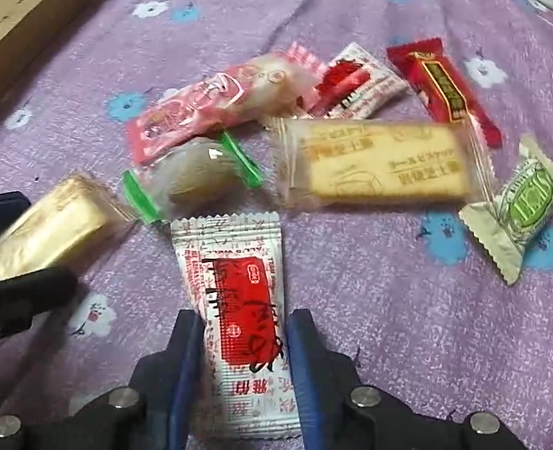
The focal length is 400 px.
The point at 213,280 is at a depth of 124 mm.
The camera depth at the point at 54,141 is 182 mm.
The point at 149,289 is at a depth of 139 mm.
The distance from the camera to the point at 429,366 is 122 mm.
